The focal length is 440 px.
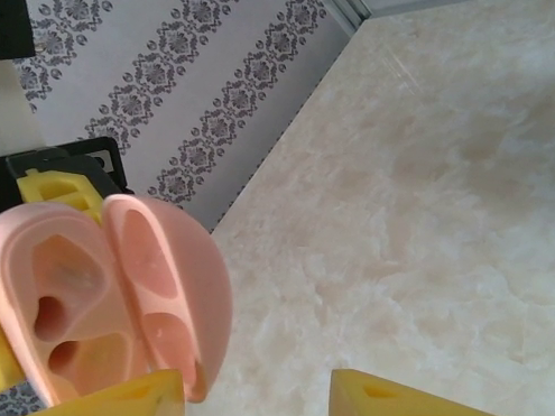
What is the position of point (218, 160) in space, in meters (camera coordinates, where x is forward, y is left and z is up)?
(0.754, 0.102, 0.080)

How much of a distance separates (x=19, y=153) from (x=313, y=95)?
1.982 feet

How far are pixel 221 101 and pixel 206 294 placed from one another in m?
0.677

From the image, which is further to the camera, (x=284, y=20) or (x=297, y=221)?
(x=284, y=20)

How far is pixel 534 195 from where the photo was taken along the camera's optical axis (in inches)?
14.03

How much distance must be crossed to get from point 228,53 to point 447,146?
1.346ft

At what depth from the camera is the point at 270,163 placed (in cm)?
69.3

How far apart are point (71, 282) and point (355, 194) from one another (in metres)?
0.443

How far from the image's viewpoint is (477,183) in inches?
15.81

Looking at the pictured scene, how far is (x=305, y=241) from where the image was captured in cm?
52.3

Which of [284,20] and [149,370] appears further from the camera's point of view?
[284,20]

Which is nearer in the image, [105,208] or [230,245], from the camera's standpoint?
[105,208]

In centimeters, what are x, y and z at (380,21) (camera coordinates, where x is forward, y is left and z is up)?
(69.7, -15.8, 28.7)

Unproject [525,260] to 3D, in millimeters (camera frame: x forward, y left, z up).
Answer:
(332, -183, -39)

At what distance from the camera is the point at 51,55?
23.61 inches

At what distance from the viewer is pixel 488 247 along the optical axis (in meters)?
0.358

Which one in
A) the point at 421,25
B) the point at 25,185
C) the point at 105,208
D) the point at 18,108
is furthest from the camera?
the point at 421,25

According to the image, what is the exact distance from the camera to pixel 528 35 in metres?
0.459

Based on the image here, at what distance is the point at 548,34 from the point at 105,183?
46.6 centimetres

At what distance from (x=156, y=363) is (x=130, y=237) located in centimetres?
3.1

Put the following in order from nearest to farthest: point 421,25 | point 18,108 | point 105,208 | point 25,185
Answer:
point 105,208 < point 25,185 < point 18,108 < point 421,25

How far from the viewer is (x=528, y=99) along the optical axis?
0.414 metres

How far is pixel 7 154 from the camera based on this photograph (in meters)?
0.157
